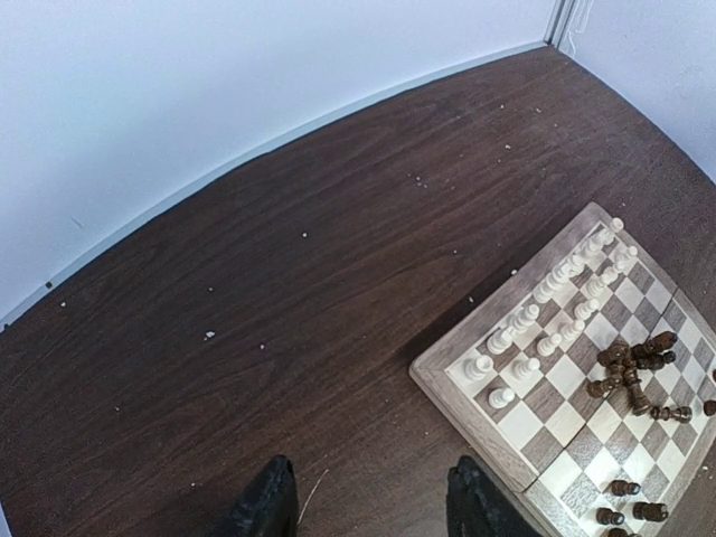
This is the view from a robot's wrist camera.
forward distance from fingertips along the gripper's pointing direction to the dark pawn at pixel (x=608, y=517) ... 6.5 cm.
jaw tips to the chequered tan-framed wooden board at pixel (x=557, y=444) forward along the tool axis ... 12.4 cm.
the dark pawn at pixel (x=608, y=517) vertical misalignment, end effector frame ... 18.8 cm down.
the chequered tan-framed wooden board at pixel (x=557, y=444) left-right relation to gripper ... Right.
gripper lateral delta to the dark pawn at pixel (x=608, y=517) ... 19.8 cm to the right.
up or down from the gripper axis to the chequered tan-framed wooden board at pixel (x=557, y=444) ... Down.
